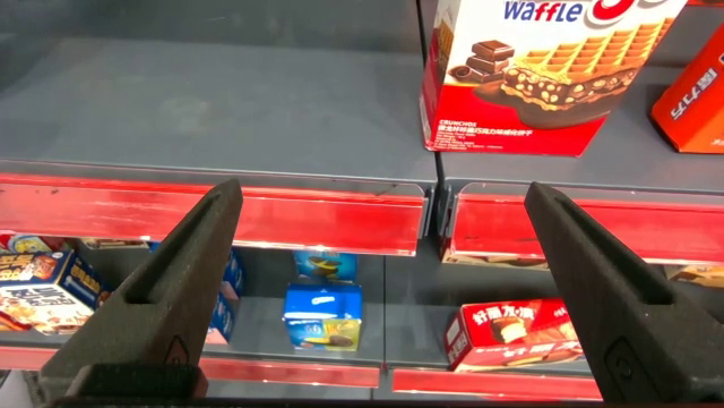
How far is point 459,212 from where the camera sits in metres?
0.216

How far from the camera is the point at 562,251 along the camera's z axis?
0.103 metres

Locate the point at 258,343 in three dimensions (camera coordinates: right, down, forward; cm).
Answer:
(-15.3, 21.2, 54.5)

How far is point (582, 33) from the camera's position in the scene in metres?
0.170

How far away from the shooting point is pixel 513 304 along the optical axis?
19.05 inches

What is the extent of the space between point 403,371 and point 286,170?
1.410 ft

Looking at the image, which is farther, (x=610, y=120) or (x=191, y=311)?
(x=610, y=120)

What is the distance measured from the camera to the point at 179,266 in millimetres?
83

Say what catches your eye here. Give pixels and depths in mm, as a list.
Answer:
- chocolate-wafer carton [543,78]: 189 mm
- glossy red price rail [317,218]: 223 mm

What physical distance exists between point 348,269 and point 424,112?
1.247 ft

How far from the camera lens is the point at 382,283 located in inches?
24.02

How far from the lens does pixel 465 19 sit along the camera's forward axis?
167 mm

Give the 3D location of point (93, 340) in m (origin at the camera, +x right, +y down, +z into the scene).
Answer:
(-0.048, 0.025, 0.066)

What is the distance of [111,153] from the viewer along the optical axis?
9.01 inches

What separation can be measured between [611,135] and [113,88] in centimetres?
35.4

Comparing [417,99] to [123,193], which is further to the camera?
[417,99]

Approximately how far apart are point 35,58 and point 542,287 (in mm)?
690
